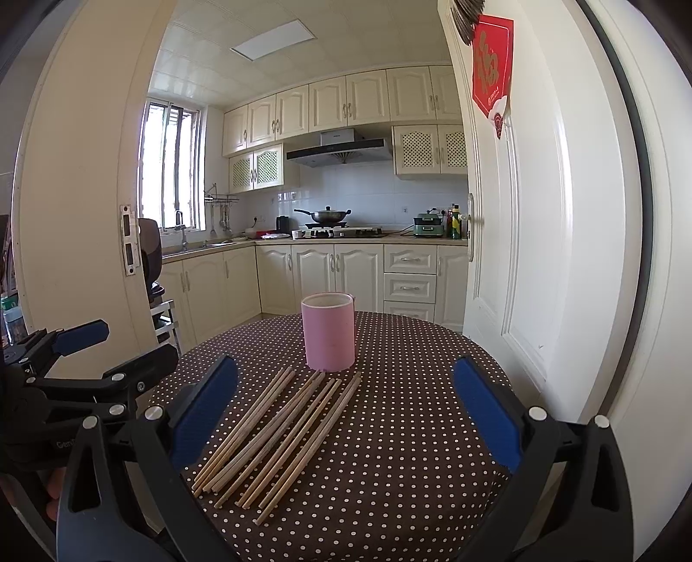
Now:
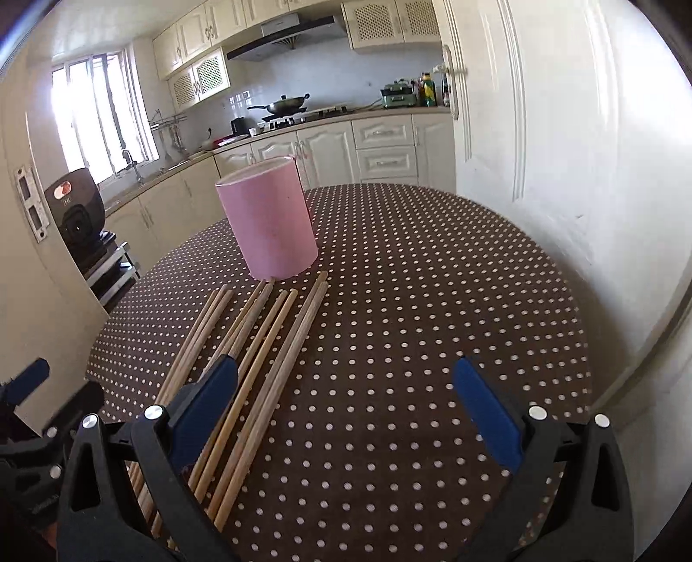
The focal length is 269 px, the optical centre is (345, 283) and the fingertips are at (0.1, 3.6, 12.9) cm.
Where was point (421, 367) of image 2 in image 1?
[421, 440]
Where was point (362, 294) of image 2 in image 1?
[383, 389]
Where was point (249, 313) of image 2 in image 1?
[308, 389]
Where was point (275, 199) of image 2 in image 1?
[339, 324]
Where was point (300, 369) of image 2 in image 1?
[339, 427]
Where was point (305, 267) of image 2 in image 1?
[346, 367]
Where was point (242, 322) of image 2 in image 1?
[303, 394]
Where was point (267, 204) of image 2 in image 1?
[332, 325]
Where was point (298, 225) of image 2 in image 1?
[348, 342]
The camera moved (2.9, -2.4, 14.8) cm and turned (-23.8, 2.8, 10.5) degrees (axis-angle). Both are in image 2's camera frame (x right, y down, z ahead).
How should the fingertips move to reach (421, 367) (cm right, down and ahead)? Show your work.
In image 1: (421, 440)
Lens distortion: too large to triangulate
Depth by eye ≈ 15.7 cm
Right of the camera ≈ 4.8 cm
Down from the camera ≈ 5.2 cm
Offset = (right, down, depth) - fingertips = (4.8, 5.2, 15.7) - (0.1, 3.6, 12.9) = (4.7, 1.6, 2.8) cm
If I closed now, would that point be between the fingertips? no
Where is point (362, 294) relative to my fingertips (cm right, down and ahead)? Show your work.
In image 1: (383, 389)
Lens distortion: too large to triangulate
Depth by eye ≈ 22.3 cm
Right of the camera = (x - centre x) × depth / focal length = (362 - 345) × 22.3 / 269 = 1.4 cm
Down from the camera = (y - centre y) × depth / focal length = (294 - 283) × 22.3 / 269 = 0.9 cm
Offset = (right, down, depth) - fingertips = (1.4, 0.9, 22.3) - (0.1, 3.6, 12.9) = (1.3, -2.7, 9.4) cm
If I closed now, would that point be between the fingertips? no
